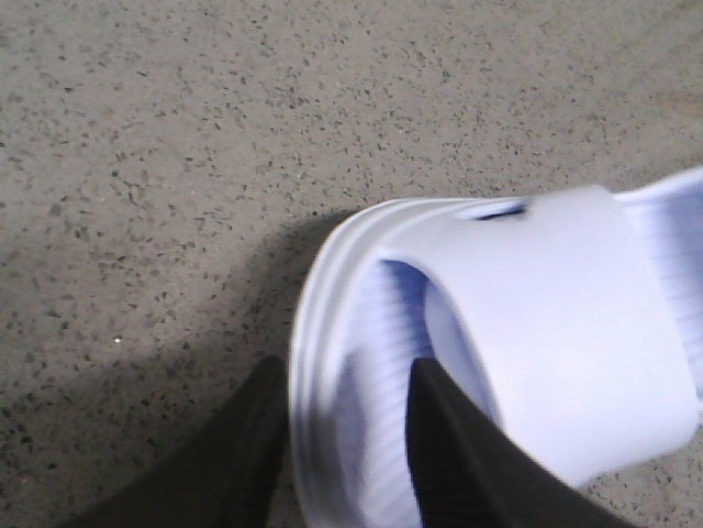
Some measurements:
camera-to-surface at <336, 365> distance: 5.2 inches.
the surface at <160, 129> observed depth: 7.2 inches.
the surface at <223, 444> observed depth: 3.1 inches.
